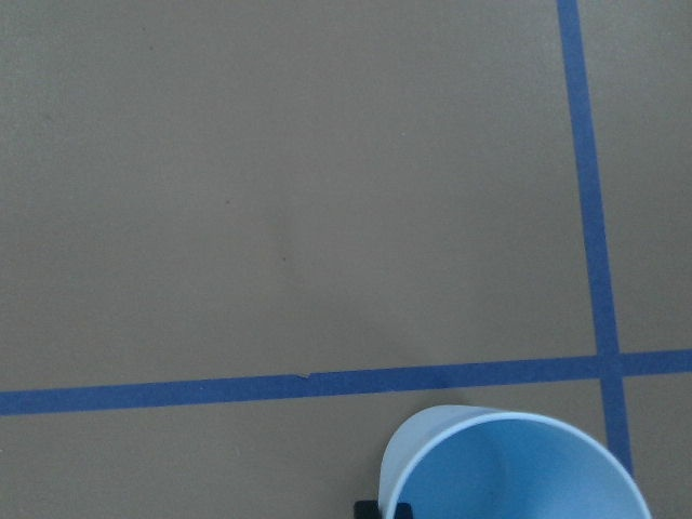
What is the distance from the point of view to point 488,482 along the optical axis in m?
0.223

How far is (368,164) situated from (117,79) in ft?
0.412

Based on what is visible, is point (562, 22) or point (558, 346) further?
point (562, 22)

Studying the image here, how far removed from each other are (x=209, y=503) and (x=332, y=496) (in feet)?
0.171

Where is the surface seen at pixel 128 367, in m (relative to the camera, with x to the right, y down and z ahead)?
(-0.115, 0.047, 0.230)

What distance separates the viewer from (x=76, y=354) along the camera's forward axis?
23.0cm

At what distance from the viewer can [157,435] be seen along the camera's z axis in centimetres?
22.6

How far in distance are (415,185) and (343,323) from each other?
7.2 cm

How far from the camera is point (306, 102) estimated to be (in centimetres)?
25.0

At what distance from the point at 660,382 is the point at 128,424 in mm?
235

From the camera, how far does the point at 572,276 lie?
0.242m

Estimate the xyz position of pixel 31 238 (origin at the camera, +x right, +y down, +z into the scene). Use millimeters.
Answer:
(-162, -10, 236)

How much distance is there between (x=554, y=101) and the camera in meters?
0.254

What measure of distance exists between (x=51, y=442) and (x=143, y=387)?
44mm

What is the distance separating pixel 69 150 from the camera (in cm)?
24.2

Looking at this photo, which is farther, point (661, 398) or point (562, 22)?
point (562, 22)

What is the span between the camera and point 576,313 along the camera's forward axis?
24.0cm

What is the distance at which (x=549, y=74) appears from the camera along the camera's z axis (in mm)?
256

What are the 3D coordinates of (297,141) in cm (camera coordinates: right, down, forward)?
(-4.4, -5.6, 24.7)

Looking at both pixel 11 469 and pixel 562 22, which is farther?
pixel 562 22

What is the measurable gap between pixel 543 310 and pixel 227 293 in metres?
0.142
